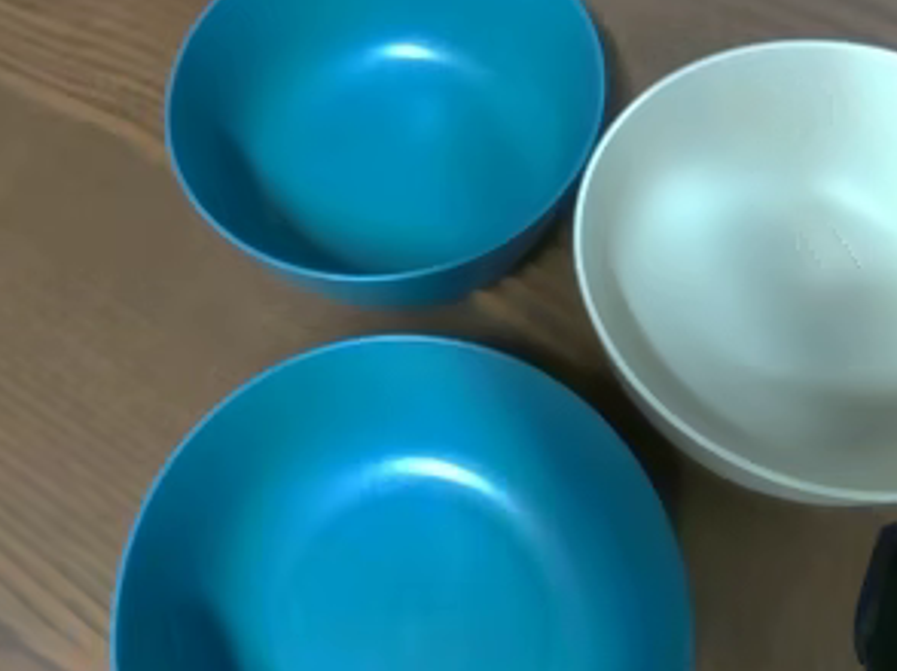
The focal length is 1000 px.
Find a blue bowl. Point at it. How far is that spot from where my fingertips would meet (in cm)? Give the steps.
Where the fingertips would meet: pixel (357, 585), depth ≈ 9.5 cm
Blue bowl: pixel (404, 614), depth ≈ 34.2 cm
Forward = object depth - fingertip depth = 34.2 - 9.5 = 24.7 cm
Right of the fingertips ≈ 1.4 cm
Down from the fingertips ≈ 9.8 cm
Straight-line distance = sqrt(forward^2 + right^2 + down^2) = sqrt(24.7^2 + 1.4^2 + 9.8^2) = 26.6 cm
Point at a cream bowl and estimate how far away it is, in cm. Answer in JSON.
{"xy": [852, 279], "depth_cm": 38.2}
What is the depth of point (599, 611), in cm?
32.2
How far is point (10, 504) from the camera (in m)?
0.38
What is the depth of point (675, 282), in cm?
39.0
